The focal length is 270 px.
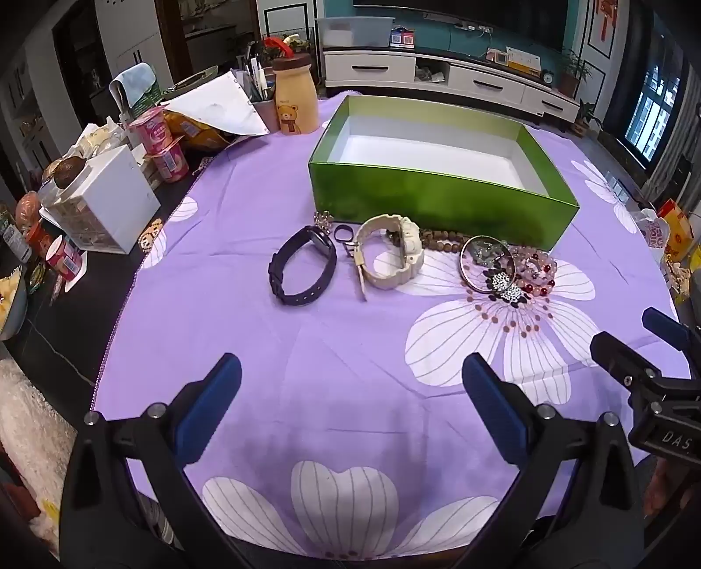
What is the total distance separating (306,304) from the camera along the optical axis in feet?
0.746

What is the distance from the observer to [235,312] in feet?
0.736

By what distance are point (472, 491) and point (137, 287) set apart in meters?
0.382

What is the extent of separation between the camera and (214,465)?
0.492ft

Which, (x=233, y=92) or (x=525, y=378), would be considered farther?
(x=233, y=92)

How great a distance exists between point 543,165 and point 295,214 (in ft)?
1.045

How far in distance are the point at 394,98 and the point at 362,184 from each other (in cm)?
20.3

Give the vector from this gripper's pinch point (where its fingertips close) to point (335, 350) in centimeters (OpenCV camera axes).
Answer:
(-1.1, 2.2, 7.4)

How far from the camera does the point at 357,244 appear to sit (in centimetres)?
23.5

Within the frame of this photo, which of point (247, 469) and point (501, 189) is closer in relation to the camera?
point (247, 469)

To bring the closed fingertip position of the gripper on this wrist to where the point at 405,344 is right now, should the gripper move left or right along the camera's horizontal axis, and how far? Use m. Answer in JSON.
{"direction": "right", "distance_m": 0.043}

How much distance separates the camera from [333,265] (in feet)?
0.768

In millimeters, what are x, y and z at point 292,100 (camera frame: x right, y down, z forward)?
(-92, -280, 351)

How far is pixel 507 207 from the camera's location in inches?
8.68

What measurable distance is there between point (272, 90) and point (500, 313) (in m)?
0.467

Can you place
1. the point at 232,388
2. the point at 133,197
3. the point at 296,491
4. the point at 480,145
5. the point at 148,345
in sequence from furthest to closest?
the point at 480,145
the point at 133,197
the point at 148,345
the point at 296,491
the point at 232,388

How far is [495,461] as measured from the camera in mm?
147

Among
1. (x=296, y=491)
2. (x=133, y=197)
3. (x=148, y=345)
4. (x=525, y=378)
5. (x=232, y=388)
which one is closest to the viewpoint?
(x=232, y=388)

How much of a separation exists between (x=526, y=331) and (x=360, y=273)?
0.162 m

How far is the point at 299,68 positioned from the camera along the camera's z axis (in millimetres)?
311

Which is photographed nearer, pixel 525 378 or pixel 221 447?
pixel 221 447

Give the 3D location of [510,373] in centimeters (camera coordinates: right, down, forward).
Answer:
(13.3, 7.9, 18.5)

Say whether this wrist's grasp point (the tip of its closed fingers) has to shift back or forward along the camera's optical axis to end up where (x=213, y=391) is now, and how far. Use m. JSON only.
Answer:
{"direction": "back", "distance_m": 0.049}

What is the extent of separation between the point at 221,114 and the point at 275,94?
97 millimetres

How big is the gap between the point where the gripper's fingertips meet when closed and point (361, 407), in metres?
0.077

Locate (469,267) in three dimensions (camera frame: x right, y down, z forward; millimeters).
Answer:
(117, -10, 245)

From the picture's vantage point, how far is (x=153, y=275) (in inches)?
9.80
